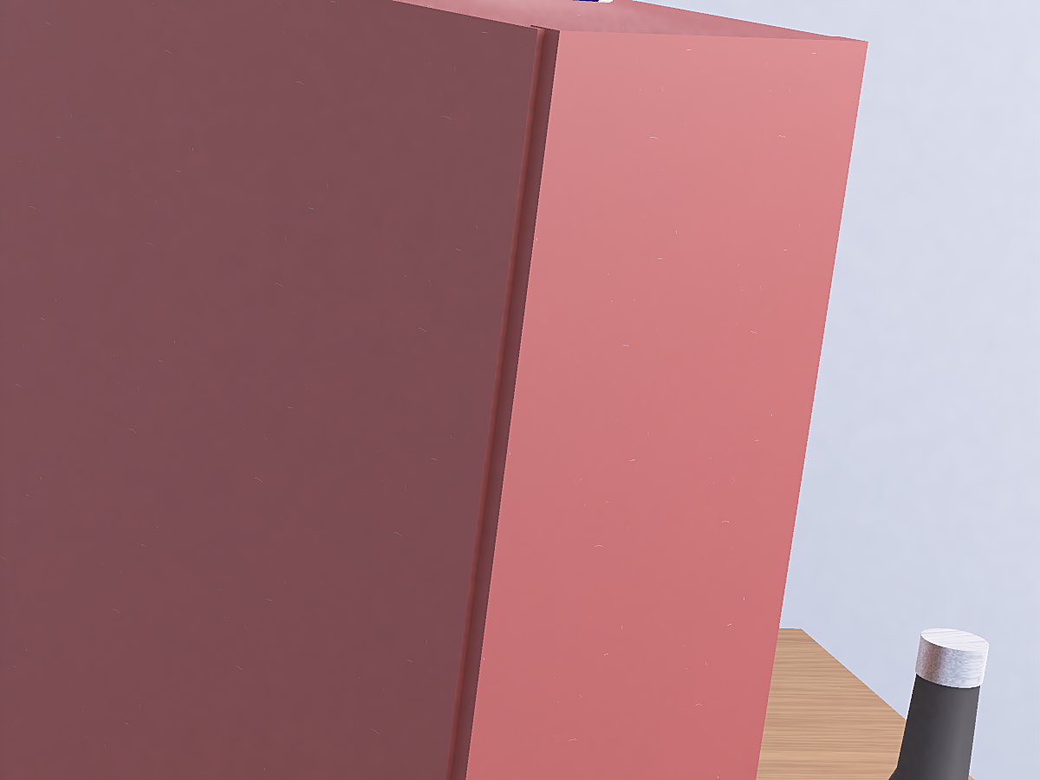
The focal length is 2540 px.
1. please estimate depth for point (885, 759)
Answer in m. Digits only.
1.84
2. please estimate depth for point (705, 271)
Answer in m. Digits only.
0.92
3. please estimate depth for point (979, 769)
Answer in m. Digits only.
3.86
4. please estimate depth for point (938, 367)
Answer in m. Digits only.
3.82
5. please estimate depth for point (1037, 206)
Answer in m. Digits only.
3.70
